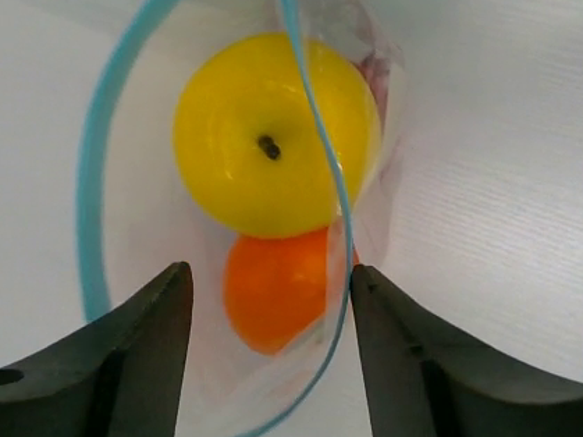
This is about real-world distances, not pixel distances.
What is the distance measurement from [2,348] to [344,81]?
30.7 cm

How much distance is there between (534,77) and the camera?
0.992 ft

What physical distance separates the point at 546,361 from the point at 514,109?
0.138m

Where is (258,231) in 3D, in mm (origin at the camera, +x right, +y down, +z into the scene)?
(-12, 5, 200)

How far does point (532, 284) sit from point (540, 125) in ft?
0.286

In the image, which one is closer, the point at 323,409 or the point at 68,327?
the point at 323,409

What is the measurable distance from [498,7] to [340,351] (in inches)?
8.57

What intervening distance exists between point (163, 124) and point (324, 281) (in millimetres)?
179

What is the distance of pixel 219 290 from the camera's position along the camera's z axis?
13.08 inches

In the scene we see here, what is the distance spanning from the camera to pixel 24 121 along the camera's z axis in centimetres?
37.7

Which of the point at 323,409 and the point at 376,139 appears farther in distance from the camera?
the point at 323,409

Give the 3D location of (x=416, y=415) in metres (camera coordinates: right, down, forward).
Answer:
(0.020, 0.031, 0.085)

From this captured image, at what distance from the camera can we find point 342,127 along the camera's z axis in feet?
0.624

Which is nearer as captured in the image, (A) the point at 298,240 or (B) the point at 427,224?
(A) the point at 298,240

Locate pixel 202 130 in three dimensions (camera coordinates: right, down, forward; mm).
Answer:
(-32, -31, 192)

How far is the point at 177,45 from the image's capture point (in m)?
0.355

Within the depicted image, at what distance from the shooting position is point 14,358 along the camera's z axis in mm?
361

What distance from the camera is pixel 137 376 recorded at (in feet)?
0.296

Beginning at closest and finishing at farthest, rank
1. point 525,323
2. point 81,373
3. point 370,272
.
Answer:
point 81,373
point 370,272
point 525,323

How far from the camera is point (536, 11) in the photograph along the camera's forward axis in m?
0.305

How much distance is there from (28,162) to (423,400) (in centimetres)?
36.1

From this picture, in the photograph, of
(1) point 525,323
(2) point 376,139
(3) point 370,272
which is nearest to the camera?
(3) point 370,272

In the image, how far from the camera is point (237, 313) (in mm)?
244
